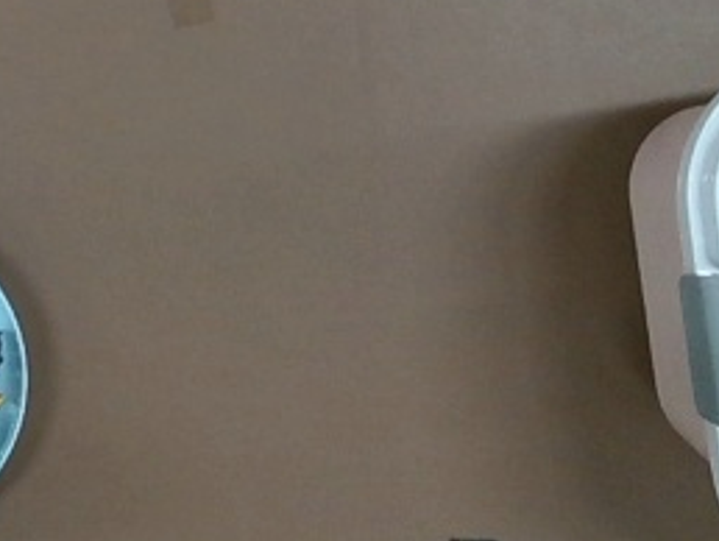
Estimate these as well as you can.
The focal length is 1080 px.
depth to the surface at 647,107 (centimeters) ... 62
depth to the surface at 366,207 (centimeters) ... 61
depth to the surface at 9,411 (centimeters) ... 59
